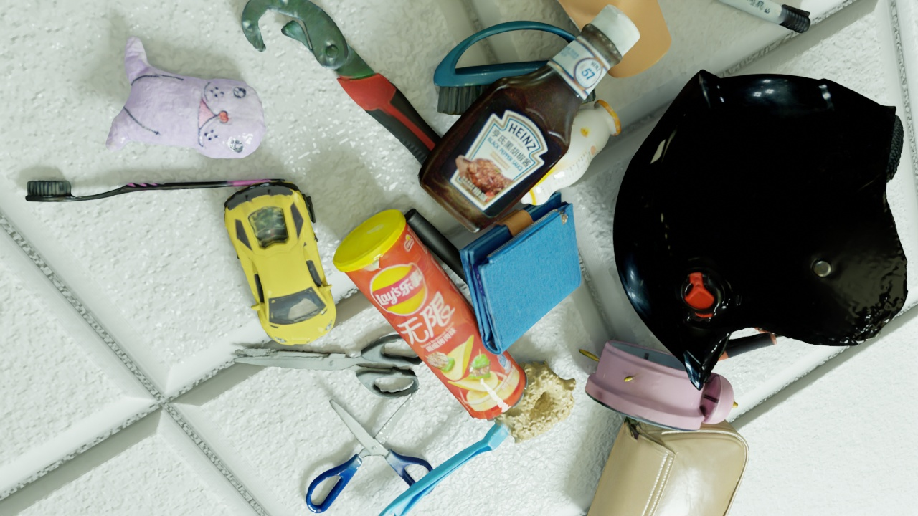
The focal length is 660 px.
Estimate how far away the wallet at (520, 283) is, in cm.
59.6
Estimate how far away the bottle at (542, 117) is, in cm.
51.0
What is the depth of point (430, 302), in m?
0.560
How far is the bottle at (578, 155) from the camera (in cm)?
57.6
